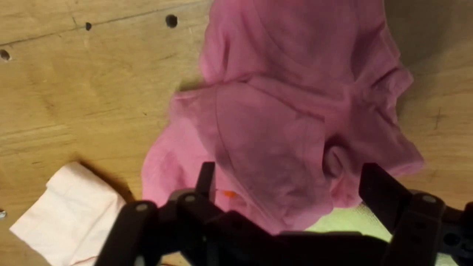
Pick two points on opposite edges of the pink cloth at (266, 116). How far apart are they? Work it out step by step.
Physical size ≈ 16.9 cm
Edge pixels: (170, 116), (395, 116)
Size in pixels = 395 - 170 = 225 px
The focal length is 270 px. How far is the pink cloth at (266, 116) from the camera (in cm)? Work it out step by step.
Distance from the camera = focal length · physical size / size in pixels = 270 · 16.9 / 225 = 20.3 cm
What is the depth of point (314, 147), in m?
0.198
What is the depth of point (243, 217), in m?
0.096
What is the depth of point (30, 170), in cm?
29.7
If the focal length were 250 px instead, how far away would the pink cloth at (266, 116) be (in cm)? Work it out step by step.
Distance from the camera = focal length · physical size / size in pixels = 250 · 16.9 / 225 = 18.8 cm
